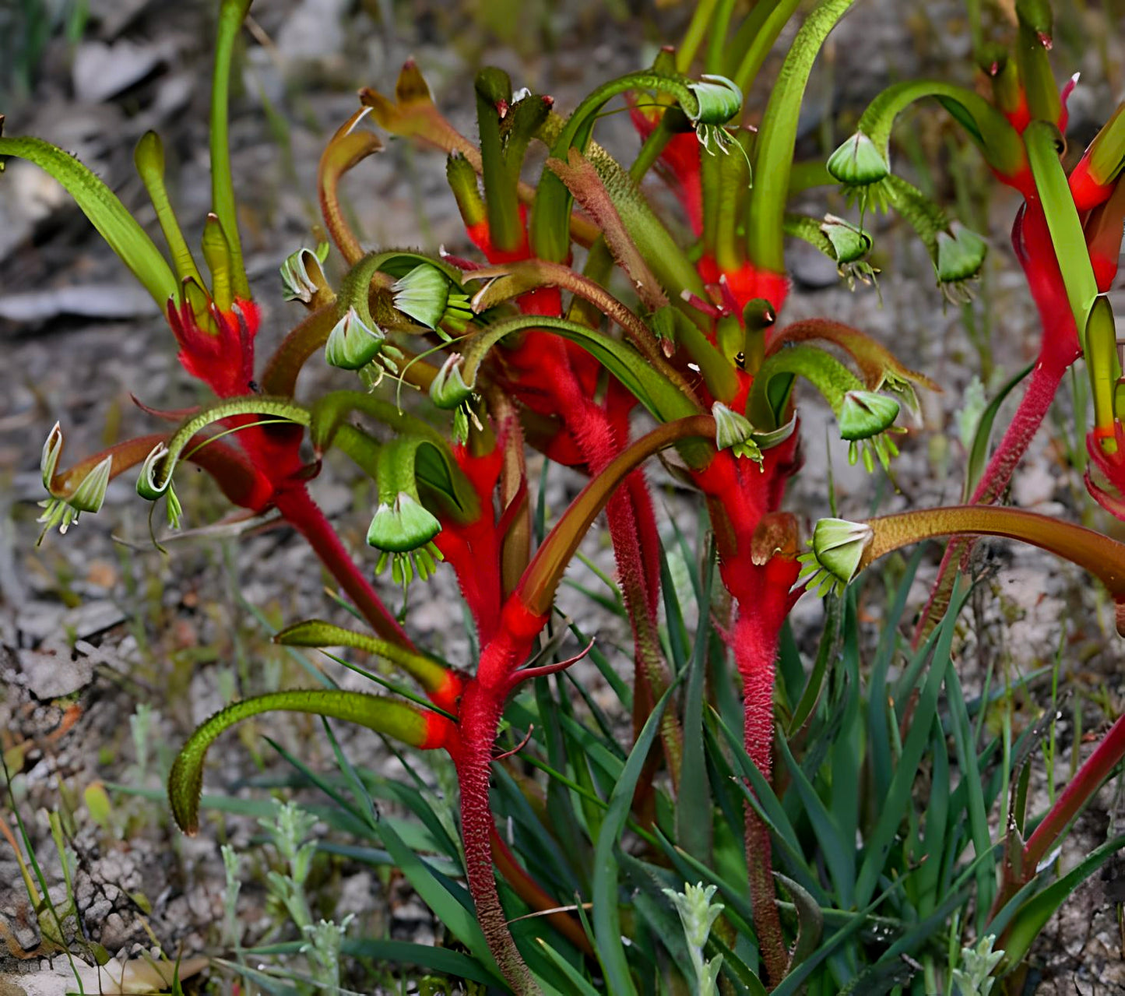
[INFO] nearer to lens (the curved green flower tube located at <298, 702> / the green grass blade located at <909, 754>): curved green flower tube
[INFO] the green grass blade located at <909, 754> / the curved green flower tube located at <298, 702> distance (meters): 0.142
